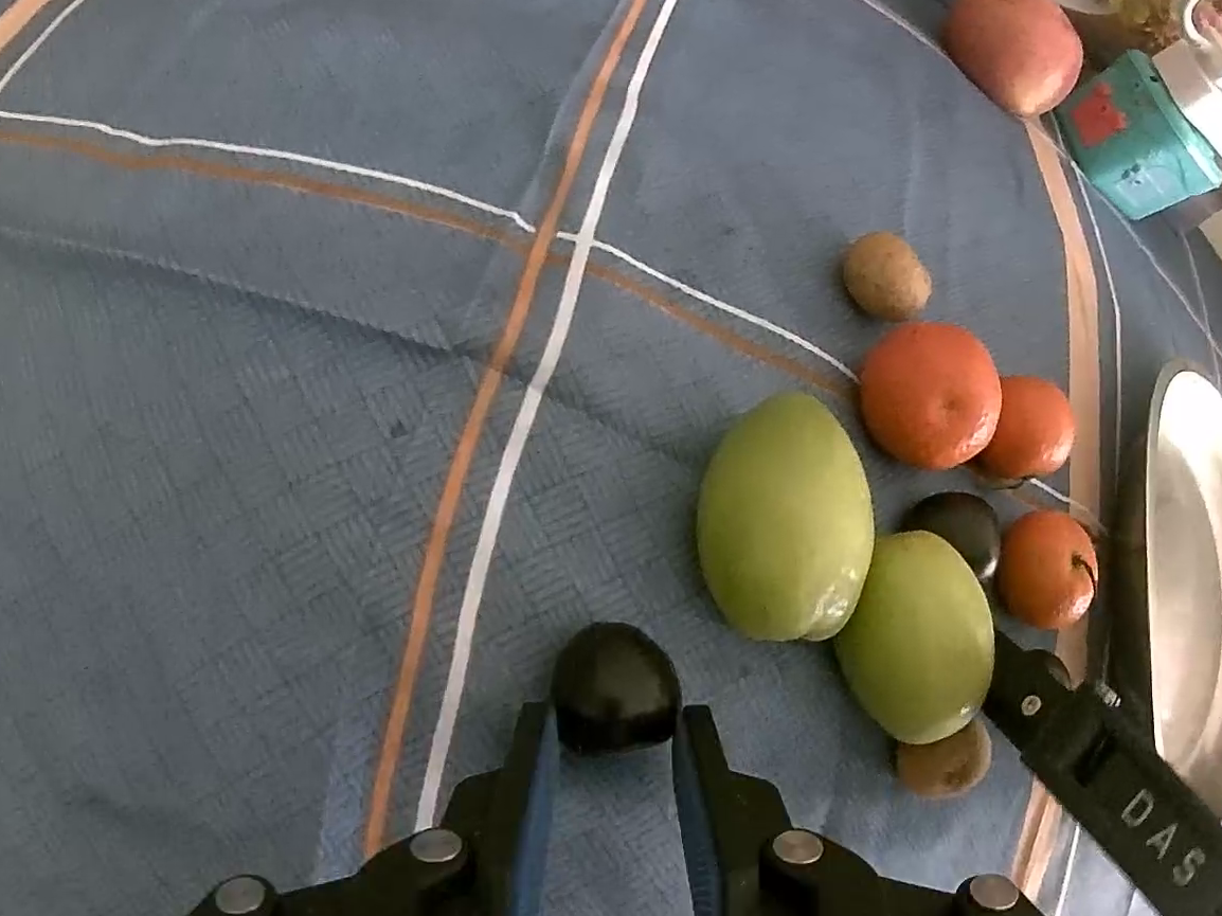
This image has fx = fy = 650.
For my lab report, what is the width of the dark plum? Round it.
1 in
